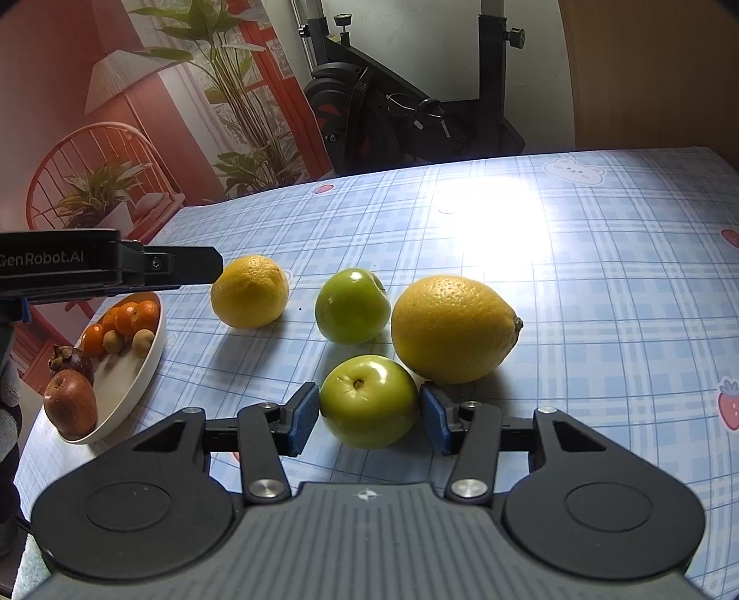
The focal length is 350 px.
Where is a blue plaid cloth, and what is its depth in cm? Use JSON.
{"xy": [601, 277], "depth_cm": 17.9}
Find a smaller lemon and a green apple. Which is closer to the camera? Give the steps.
Smaller lemon: pixel (250, 291), depth ≈ 21.8 cm
Green apple: pixel (368, 400), depth ≈ 11.9 cm
Compare the depths: 11.9 < 21.8
Closer: green apple
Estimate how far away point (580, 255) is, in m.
0.197
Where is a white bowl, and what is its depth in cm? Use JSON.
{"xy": [143, 369], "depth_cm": 22.8}
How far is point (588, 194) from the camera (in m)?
0.235
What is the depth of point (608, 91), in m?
0.279
